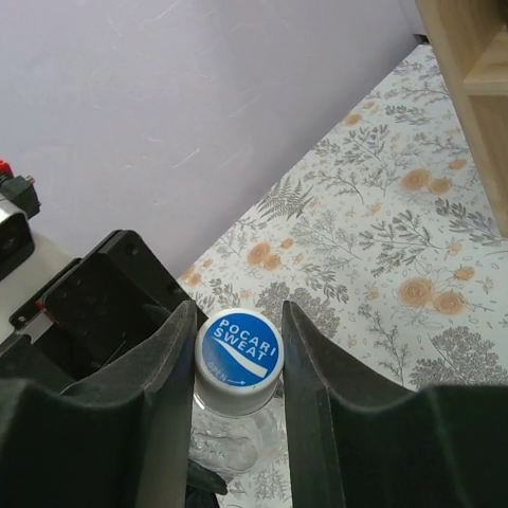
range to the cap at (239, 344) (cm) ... 11.5
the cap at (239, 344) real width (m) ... 0.019
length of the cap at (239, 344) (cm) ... 3.0
